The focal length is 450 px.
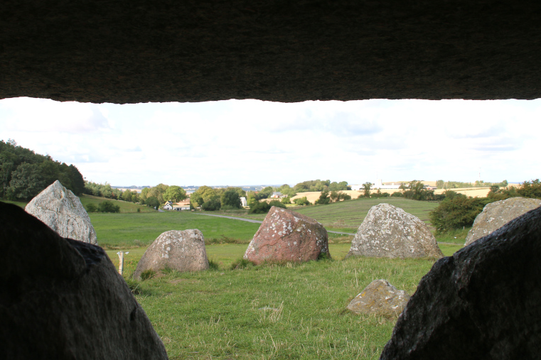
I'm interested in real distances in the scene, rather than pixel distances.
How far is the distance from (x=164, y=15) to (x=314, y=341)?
16.4 feet

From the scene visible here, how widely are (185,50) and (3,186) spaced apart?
27.9 ft

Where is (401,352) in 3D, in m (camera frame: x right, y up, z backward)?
(0.79, -1.04, -2.73)

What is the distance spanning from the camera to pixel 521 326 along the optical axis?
2157 millimetres

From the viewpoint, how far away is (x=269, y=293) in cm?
922

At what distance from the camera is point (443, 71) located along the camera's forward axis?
9.01 feet

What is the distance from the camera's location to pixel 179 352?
5586 millimetres

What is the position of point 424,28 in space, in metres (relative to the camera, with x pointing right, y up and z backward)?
(0.71, 0.70, -2.09)

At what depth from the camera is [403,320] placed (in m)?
2.88

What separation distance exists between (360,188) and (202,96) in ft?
220

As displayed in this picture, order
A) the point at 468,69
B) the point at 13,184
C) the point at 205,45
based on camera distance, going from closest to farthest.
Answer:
1. the point at 205,45
2. the point at 468,69
3. the point at 13,184

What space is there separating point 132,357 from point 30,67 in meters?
1.70

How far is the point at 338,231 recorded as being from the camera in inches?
1209

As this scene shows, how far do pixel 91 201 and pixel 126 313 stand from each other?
154ft

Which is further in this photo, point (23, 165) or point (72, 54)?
point (23, 165)

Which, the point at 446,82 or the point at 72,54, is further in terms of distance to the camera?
the point at 446,82

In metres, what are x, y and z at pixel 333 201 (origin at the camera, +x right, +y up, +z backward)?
(7.82, -2.68, -56.76)

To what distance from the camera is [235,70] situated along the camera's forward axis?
268 cm

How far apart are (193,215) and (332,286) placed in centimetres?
4236

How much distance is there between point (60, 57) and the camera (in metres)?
2.39

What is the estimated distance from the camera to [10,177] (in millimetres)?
10011

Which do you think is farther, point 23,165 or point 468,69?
point 23,165

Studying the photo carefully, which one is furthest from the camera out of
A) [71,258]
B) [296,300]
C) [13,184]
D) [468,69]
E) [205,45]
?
[13,184]
